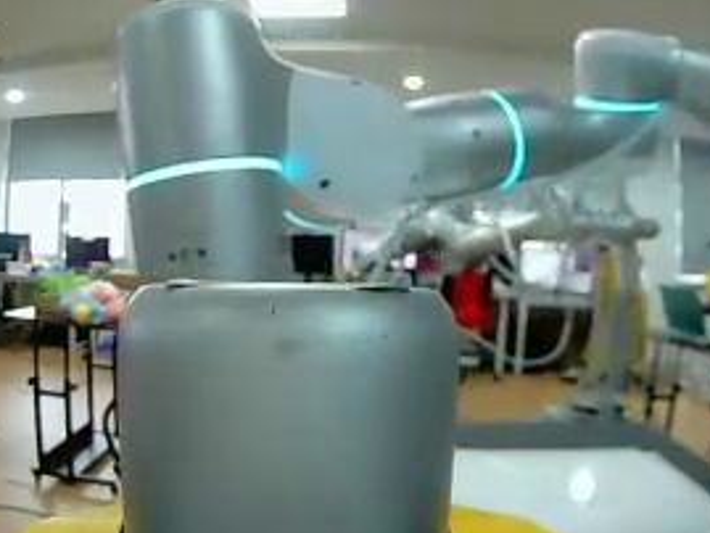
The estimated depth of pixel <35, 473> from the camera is 202 cm.
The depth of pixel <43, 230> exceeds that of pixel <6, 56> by 122 cm.
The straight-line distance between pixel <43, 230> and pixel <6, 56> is 187 cm.
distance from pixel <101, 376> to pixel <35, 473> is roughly 169 cm
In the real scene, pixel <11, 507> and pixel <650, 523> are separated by 216 cm, point to point.
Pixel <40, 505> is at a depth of 181 cm.
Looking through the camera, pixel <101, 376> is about 365 cm away.
